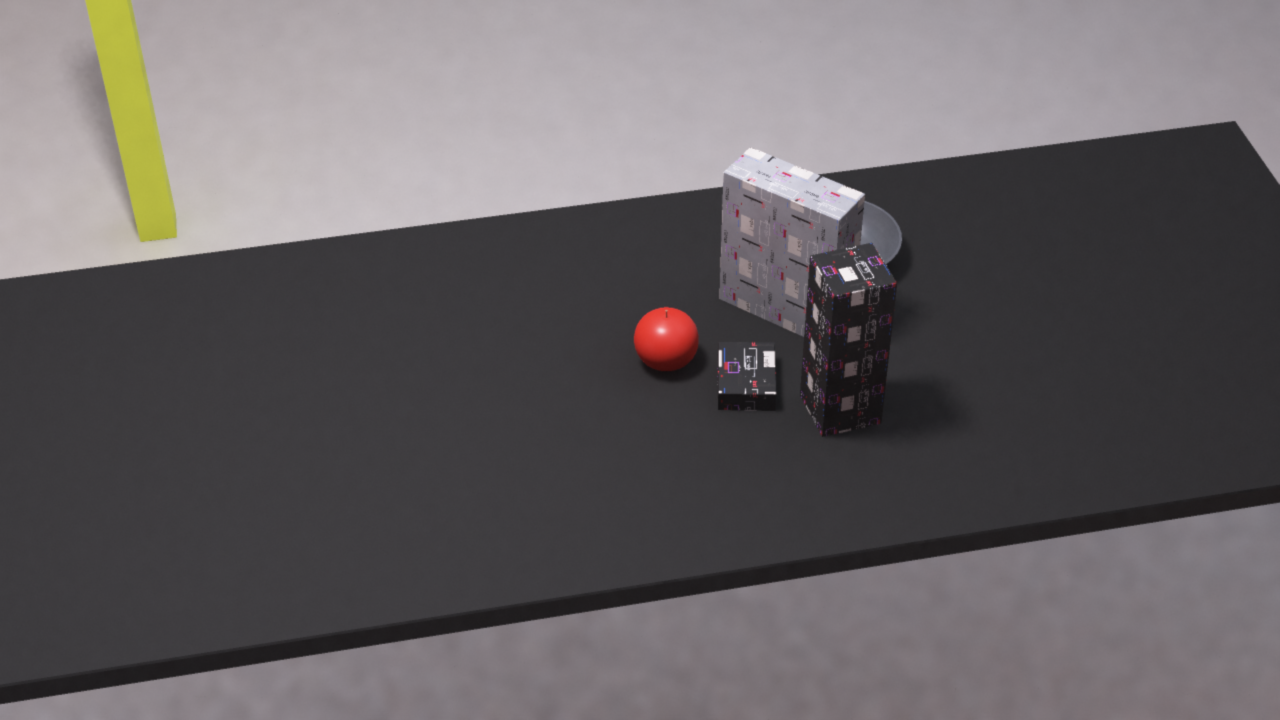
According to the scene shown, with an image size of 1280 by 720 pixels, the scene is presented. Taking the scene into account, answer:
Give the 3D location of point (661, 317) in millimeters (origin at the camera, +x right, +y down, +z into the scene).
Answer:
(24, -48, 2253)

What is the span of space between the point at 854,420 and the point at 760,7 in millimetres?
2336

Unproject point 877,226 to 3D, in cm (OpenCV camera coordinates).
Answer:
(29.2, -16.4, 244.4)

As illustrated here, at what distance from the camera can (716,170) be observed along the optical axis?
12.997ft

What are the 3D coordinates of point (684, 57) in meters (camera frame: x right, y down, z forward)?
(0.095, -0.645, 4.246)

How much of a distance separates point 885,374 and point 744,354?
17.9cm

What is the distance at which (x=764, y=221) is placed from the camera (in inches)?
88.73

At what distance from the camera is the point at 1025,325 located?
2.342 m

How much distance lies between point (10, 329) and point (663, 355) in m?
0.774

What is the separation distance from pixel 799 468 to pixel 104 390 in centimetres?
79.4

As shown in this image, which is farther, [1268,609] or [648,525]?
[1268,609]

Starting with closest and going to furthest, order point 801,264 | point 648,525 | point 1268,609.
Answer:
point 648,525
point 801,264
point 1268,609

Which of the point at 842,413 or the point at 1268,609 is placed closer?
the point at 842,413

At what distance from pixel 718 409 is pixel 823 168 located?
1.801 m

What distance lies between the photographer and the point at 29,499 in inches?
84.46

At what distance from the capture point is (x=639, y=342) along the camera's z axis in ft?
7.403

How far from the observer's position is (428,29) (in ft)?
14.195

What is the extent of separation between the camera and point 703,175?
3.950 m

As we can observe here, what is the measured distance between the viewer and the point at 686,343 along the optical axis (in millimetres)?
2248

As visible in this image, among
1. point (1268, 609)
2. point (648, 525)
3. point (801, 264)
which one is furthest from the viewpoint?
point (1268, 609)

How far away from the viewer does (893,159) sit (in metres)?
3.985

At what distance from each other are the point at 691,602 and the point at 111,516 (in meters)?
1.233
